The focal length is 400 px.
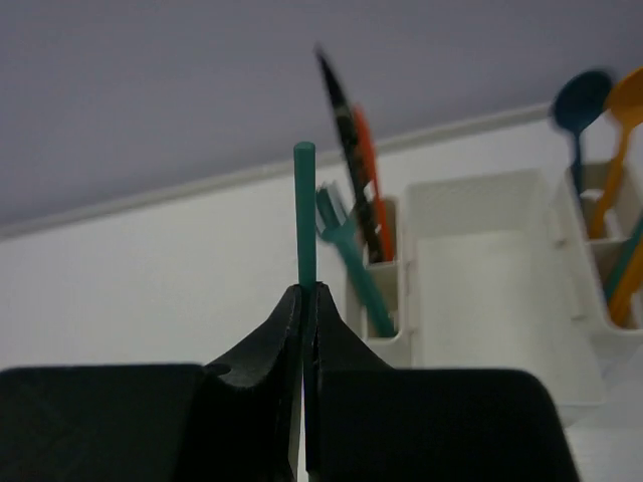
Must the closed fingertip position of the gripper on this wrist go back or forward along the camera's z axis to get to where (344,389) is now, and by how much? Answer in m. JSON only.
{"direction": "back", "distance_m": 0.116}

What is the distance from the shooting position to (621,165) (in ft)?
0.90

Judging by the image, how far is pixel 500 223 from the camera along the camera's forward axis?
413 millimetres

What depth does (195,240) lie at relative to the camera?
54.5 centimetres

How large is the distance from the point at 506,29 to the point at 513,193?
20.1 centimetres

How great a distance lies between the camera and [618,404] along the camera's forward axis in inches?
12.56

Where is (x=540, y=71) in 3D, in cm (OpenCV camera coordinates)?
(26.4, -21.0, 47.8)

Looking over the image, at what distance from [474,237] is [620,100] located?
19.5cm

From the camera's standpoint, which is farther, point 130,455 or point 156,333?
point 156,333

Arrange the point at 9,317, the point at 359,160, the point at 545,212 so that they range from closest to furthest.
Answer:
the point at 359,160 < the point at 545,212 < the point at 9,317

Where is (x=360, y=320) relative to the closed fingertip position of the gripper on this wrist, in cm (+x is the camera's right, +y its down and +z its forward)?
(3.2, 3.8, 14.5)

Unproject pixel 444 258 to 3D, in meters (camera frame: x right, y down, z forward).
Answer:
(0.130, 0.016, 0.426)

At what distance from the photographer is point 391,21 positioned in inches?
16.93

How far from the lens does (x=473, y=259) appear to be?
0.41 meters

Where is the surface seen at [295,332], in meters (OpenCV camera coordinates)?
(-0.007, 0.022, 0.099)

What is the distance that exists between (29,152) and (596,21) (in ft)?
2.54

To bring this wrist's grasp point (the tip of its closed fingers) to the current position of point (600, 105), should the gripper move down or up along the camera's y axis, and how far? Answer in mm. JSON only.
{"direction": "up", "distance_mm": 109}

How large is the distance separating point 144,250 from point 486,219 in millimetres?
453

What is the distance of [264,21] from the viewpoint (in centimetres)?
43.2

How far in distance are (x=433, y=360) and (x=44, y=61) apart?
1.813 ft

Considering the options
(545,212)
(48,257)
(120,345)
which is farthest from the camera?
(48,257)

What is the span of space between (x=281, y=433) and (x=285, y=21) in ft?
1.51

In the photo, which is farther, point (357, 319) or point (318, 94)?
point (318, 94)

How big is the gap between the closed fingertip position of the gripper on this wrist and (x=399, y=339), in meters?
0.14

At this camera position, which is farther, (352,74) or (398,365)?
(352,74)

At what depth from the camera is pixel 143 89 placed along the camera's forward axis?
51.2cm

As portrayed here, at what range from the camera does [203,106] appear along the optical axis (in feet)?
1.76
